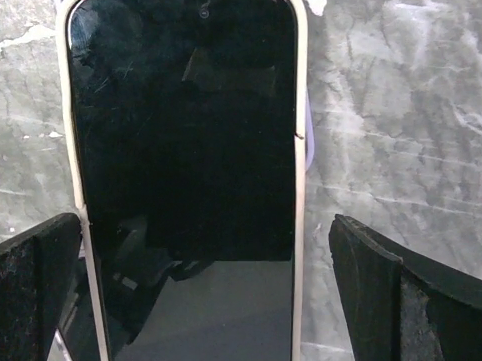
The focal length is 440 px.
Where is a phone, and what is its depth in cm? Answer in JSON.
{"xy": [182, 48], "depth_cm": 13.1}
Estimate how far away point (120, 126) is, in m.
0.137
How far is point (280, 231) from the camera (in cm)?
14.6
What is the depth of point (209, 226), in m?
0.146
